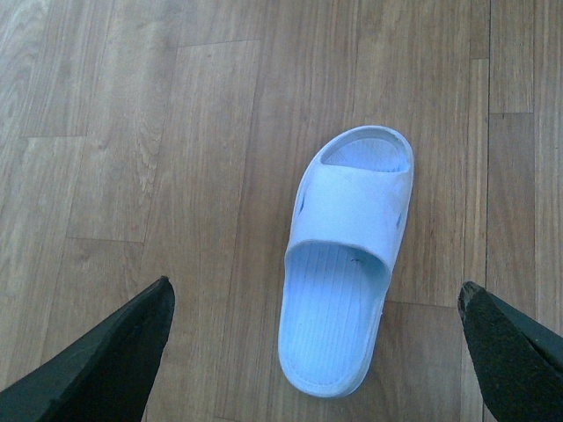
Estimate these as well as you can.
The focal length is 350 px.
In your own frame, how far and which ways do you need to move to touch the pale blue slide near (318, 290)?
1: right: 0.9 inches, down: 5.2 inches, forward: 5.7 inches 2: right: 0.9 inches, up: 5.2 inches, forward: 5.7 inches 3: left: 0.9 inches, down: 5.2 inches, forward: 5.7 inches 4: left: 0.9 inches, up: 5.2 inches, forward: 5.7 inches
1
